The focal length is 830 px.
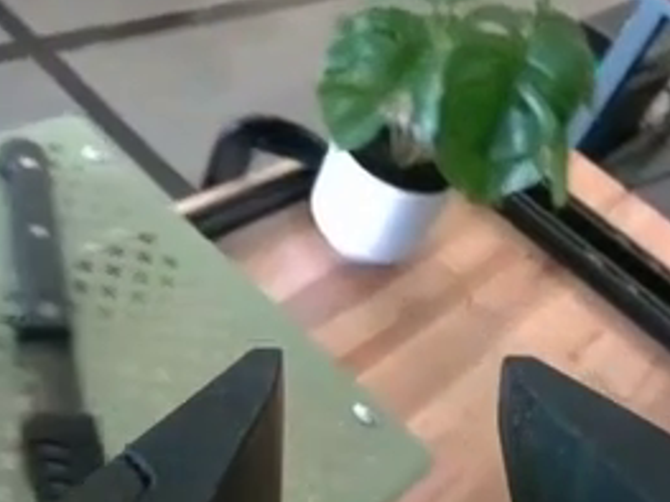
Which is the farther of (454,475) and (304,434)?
(454,475)

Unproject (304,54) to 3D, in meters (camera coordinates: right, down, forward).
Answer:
(-0.104, -0.650, 2.738)

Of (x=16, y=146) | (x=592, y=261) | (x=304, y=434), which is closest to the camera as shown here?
(x=304, y=434)

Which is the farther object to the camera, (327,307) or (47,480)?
(327,307)

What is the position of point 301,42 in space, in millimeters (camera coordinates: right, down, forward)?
(-114, -706, 2789)

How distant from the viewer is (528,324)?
2.120 ft

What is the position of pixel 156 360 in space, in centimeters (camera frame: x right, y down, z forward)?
(-6.8, 4.1, 31.0)

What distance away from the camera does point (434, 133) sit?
47.5cm

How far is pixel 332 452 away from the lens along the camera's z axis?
0.309m

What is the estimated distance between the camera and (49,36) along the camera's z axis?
2310mm

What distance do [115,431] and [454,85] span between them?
11.18 inches

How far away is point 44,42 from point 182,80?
0.393m

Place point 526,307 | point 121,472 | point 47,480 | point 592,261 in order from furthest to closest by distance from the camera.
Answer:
point 592,261
point 526,307
point 47,480
point 121,472

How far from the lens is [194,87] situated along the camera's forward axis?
2.376 metres

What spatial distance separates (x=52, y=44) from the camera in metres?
2.287

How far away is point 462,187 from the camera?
0.497 m

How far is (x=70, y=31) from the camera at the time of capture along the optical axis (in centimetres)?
236.5

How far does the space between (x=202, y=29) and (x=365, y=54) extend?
2253 mm

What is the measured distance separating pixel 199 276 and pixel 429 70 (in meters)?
0.208

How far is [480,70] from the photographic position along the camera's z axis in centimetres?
47.3

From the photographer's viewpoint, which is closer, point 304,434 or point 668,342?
point 304,434

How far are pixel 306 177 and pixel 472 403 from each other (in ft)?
0.724

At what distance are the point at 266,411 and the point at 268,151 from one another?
1.916 feet
